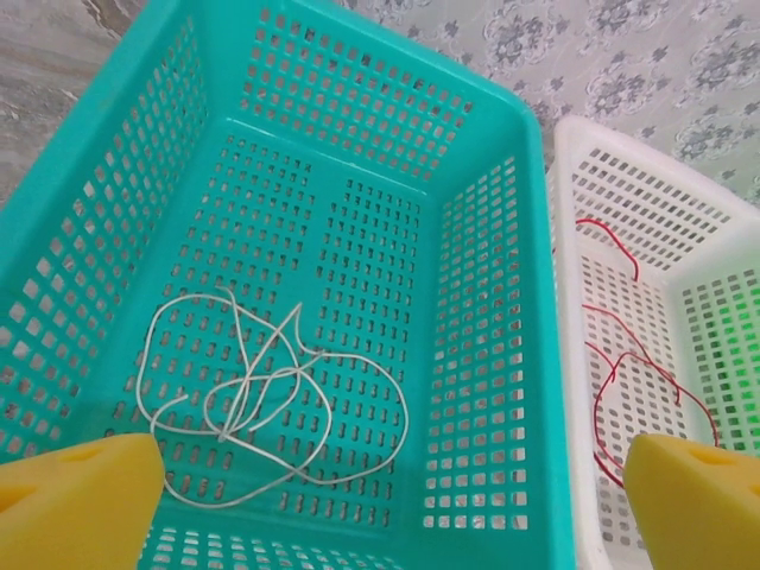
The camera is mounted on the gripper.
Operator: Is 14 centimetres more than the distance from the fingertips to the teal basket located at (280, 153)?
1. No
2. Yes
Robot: 1.
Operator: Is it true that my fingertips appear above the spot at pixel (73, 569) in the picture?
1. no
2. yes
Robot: 2.
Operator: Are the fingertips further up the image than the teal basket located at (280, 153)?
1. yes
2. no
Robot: 2.
